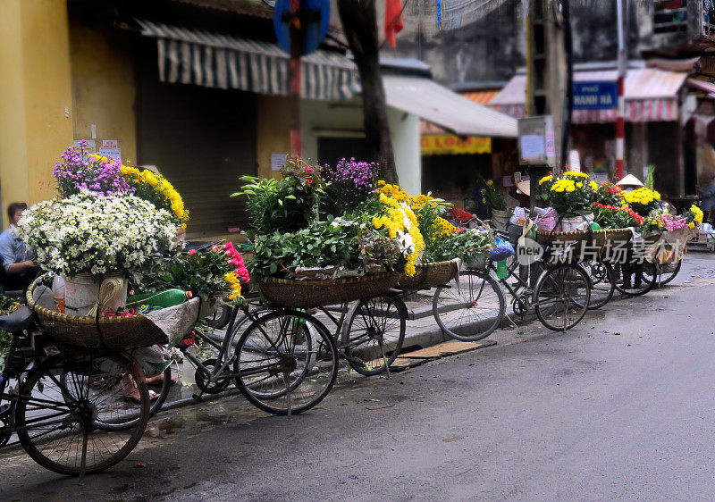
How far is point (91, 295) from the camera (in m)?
4.480
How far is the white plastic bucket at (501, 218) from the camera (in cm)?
978.9
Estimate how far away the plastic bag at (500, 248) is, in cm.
780.1
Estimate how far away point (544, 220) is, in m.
8.719
